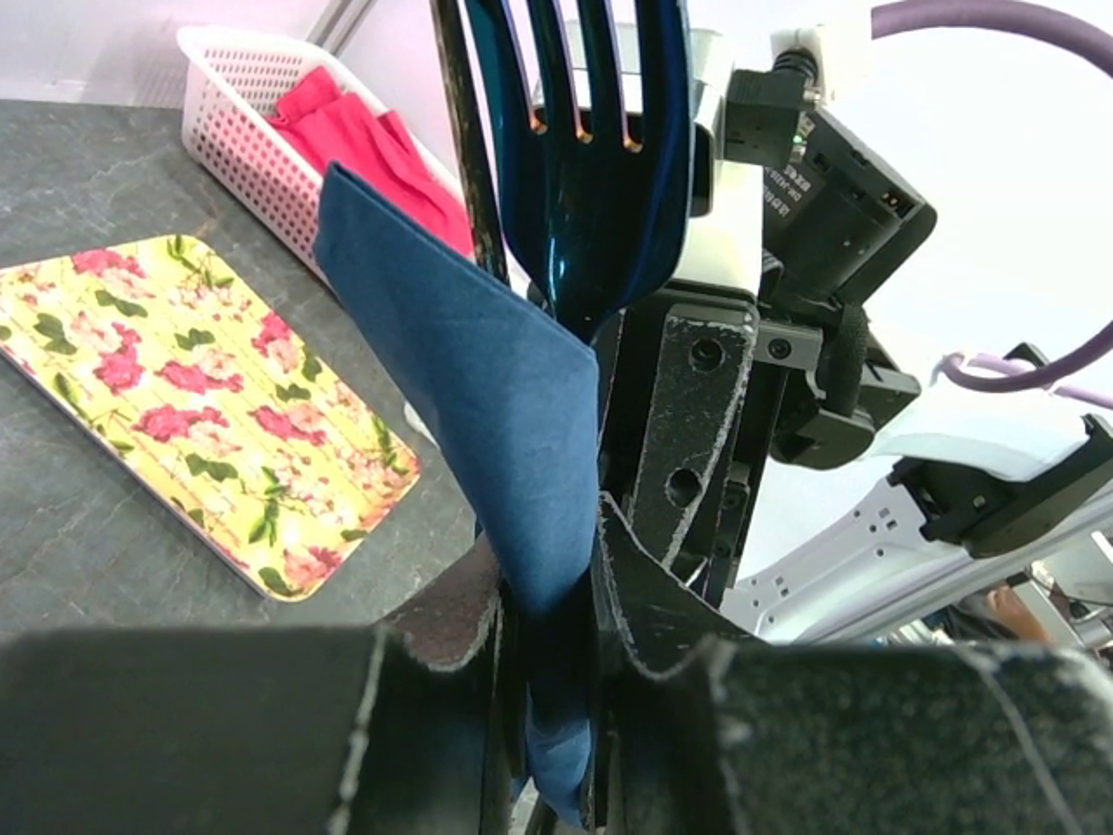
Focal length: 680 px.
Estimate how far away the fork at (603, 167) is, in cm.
10.9
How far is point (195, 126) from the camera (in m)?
0.66
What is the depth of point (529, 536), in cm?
9.7
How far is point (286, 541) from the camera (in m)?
0.49
